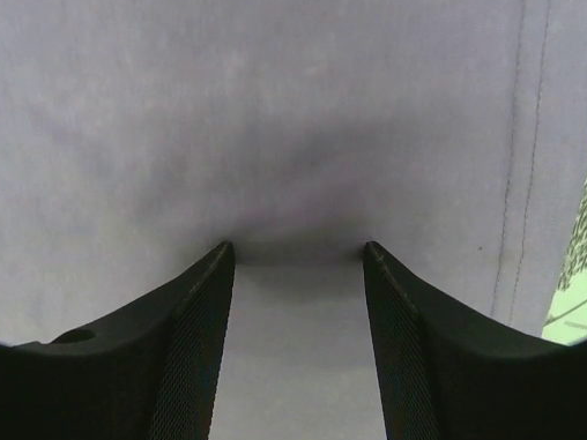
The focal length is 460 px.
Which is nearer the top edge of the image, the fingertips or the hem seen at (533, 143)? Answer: the hem seen at (533, 143)
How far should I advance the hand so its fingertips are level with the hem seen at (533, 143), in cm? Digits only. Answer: 1.6
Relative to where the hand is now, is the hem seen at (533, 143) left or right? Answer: right
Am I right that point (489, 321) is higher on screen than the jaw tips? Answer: no
